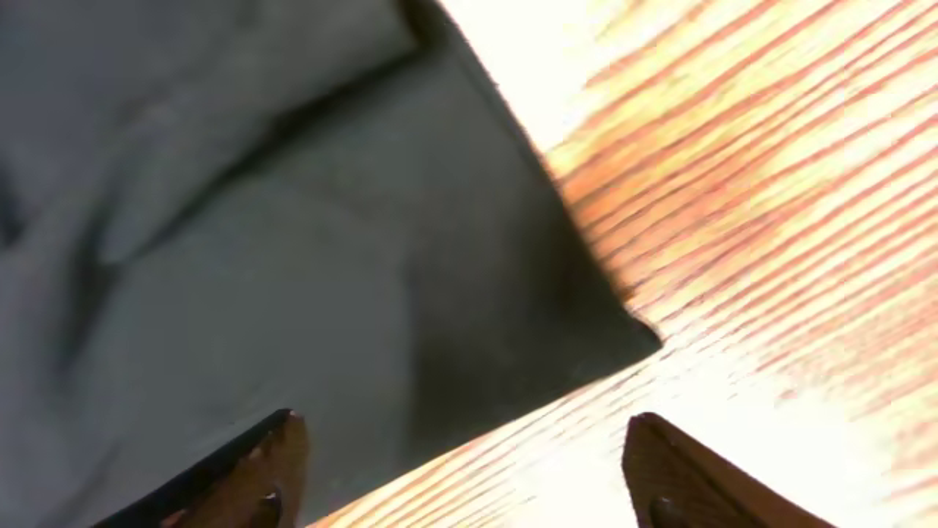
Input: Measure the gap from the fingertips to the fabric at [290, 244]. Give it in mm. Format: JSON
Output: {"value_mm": 97}
